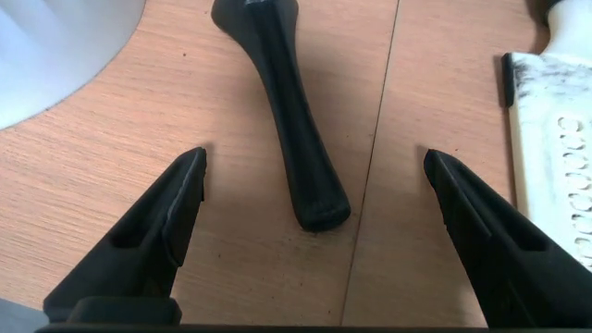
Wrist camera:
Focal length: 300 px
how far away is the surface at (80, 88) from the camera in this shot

15.0 cm

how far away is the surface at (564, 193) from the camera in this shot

12.7 cm

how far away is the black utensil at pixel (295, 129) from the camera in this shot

13.2 cm

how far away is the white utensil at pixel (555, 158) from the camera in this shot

13.2 cm

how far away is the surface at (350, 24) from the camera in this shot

16.3 cm

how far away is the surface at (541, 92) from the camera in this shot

14.1 cm

